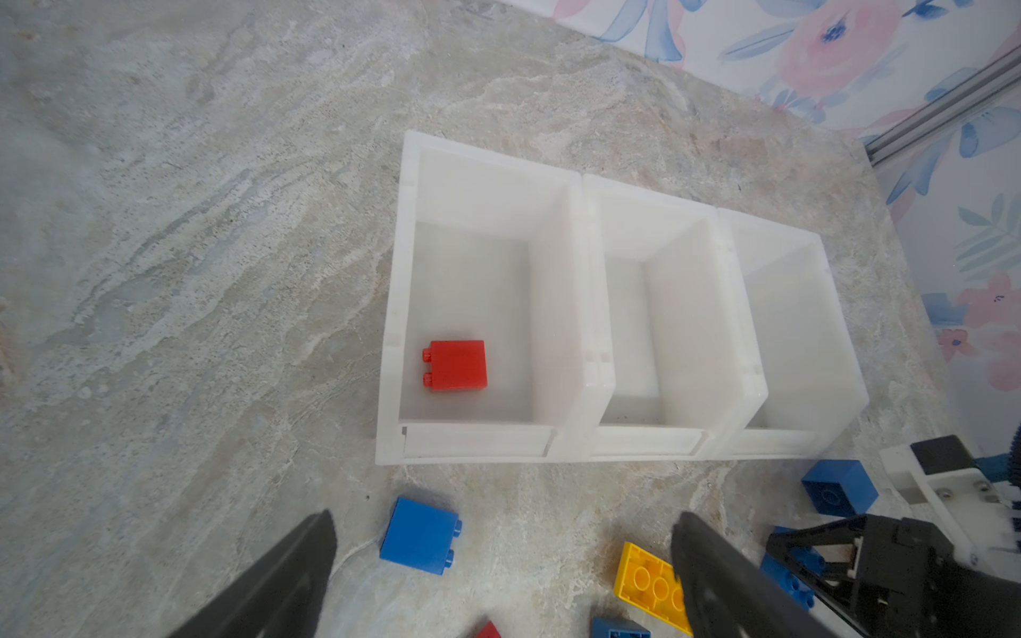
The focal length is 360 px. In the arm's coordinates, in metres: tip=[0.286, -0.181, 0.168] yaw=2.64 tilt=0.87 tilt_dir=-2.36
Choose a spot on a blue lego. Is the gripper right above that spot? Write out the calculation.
Blue lego: at (423, 528)
Going straight down, the gripper lands at: (428, 489)
Error right in the image ≈ -0.003 m
Error up in the image ≈ -0.019 m
Image right, in the arm's axes = (cos(yaw), sin(yaw)) = (cos(2.64), sin(2.64)) = (-0.877, 0.481)
Image up, in the arm's axes = (-sin(yaw), cos(yaw)) = (-0.481, -0.877)
Move = error right × image right + error up × image up = -0.003 × (-0.877, 0.481) + (-0.019) × (-0.481, -0.877) = (0.012, 0.015) m
Target = tip + move = (0.286, -0.181) + (0.012, 0.015) = (0.298, -0.166) m
Length of the move = √(0.012² + 0.015²) = 0.019 m
Lined up (within 0.02 m)? 0.019 < 0.02, so yes
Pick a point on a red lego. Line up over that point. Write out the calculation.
Red lego: at (455, 357)
Going straight down, the gripper lands at: (428, 489)
Error right in the image ≈ 0.010 m
Error up in the image ≈ 0.079 m
Image right, in the arm's axes = (cos(yaw), sin(yaw)) = (cos(2.64), sin(2.64)) = (-0.877, 0.481)
Image up, in the arm's axes = (-sin(yaw), cos(yaw)) = (-0.481, -0.877)
Move = error right × image right + error up × image up = 0.010 × (-0.877, 0.481) + 0.079 × (-0.481, -0.877) = (-0.047, -0.064) m
Target = tip + move = (0.286, -0.181) + (-0.047, -0.064) = (0.239, -0.245) m
Length of the move = √((-0.047)² + (-0.064)²) = 0.079 m
Lined up already (within 0.02 m)? 0.079 ≥ 0.02, so no
